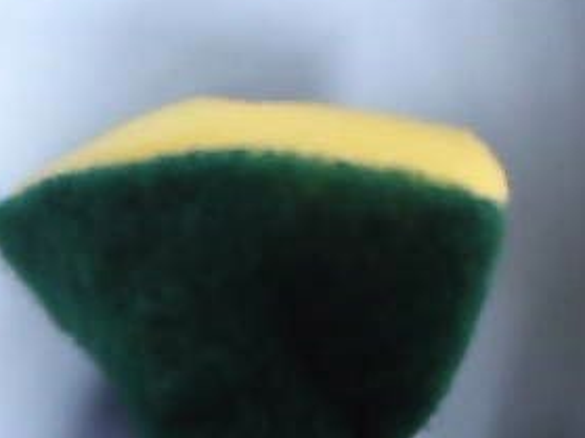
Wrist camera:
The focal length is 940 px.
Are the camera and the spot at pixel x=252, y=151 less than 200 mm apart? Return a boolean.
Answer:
true
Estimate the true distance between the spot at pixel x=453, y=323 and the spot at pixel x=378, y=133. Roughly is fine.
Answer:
Looks like 26 mm.
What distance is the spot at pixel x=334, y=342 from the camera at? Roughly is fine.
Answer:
I'd estimate 101 mm.
